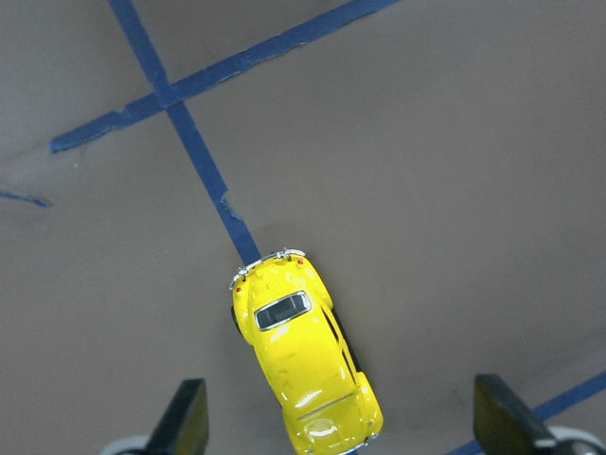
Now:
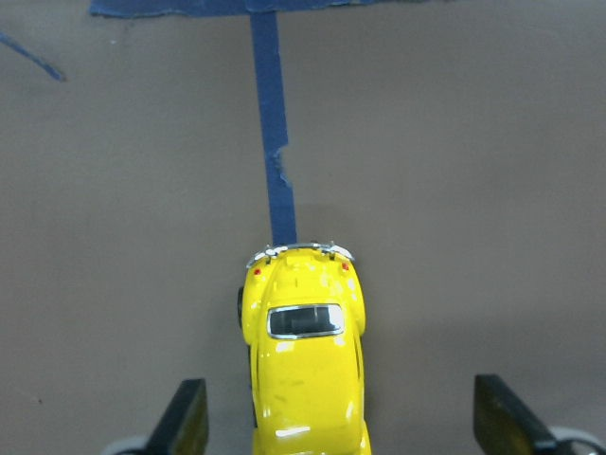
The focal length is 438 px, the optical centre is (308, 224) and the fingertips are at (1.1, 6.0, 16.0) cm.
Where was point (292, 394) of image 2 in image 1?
[289, 365]
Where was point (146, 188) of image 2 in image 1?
[137, 260]
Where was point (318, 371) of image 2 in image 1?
[303, 341]
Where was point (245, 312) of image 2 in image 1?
[240, 322]
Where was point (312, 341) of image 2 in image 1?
[292, 322]
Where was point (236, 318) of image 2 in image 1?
[236, 330]
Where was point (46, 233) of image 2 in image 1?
[75, 320]
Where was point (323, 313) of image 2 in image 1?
[296, 301]
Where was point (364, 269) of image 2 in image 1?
[317, 260]
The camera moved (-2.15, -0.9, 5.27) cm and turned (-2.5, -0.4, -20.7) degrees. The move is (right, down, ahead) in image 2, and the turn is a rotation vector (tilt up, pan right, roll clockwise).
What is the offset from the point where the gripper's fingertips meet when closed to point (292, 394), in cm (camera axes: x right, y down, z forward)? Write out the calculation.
Match in image 1: (289, 365)
Lens distortion: small
With the camera's turn undone = (289, 365) rotated by (2.5, 0.4, 20.7) degrees = (248, 330)
Parallax in y = 330 - 394 = -64 px
Pixels from centre = 330 - 224 = 106 px
Depth = (focal length * move down - pixels from centre * move ahead) / parallax = (438 * (-0.9) - 106 * 5.27) / (-64) = (-394.2 - 558.62) / (-64) = -952.82 / (-64) = 14.9 cm
Right of the camera = (x - centre x) * depth / focal length = (292 - 308) * 14.9 / 438 = -0.5 cm
Down from the camera = (y - centre y) * depth / focal length = (394 - 224) * 14.9 / 438 = 5.8 cm
From the fingertips = (right, down, depth) - fingertips = (-0.5, 5.8, 14.9) - (1.1, 6.0, 16.0) = (-1.6, -0.2, -1.1) cm
Between the fingers? yes
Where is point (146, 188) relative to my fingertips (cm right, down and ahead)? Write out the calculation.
Match in image 1: (137, 260)
Lens distortion: small
With the camera's turn undone = (137, 260) rotated by (2.5, 0.4, 20.7) degrees = (142, 179)
Parallax in y = 179 - 188 = -9 px, too small to triangulate
Depth ≈ 17.4 cm
Right of the camera = (x - centre x) * depth / focal length = (146 - 308) * 17.4 / 438 = -6.4 cm
Down from the camera = (y - centre y) * depth / focal length = (188 - 224) * 17.4 / 438 = -1.4 cm
From the fingertips = (right, down, depth) - fingertips = (-6.4, -1.4, 17.4) - (1.1, 6.0, 16.0) = (-7.5, -7.4, 1.4) cm
Between the fingers? no
